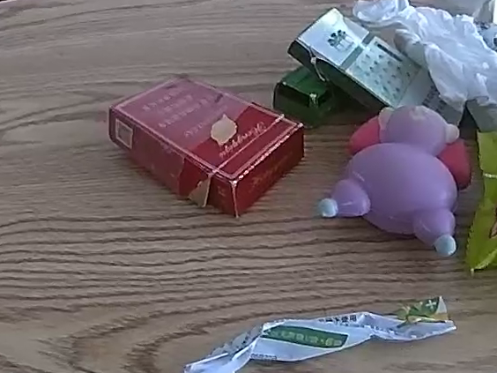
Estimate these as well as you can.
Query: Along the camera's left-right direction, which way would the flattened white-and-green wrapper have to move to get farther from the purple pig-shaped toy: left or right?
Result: left
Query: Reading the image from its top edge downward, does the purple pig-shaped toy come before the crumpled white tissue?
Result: no
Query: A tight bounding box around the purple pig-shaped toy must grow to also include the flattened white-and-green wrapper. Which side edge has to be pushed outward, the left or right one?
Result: left
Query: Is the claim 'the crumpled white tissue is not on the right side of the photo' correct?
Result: no
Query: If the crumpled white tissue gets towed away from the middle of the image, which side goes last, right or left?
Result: left
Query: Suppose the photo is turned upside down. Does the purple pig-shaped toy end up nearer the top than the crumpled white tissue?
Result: yes
